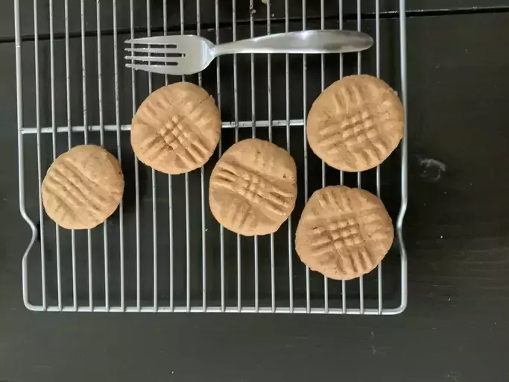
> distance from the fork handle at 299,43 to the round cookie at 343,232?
Roughly 13.7 centimeters.
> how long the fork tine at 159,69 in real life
Roughly 4.6 centimeters.
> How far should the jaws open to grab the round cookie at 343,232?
Roughly 7.0 centimeters.
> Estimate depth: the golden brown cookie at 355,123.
Roughly 51.1 centimeters.
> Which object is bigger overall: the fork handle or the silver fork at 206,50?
The silver fork.
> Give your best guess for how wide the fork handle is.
Roughly 1.5 centimeters.
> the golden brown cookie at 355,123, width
Roughly 7.0 centimeters.
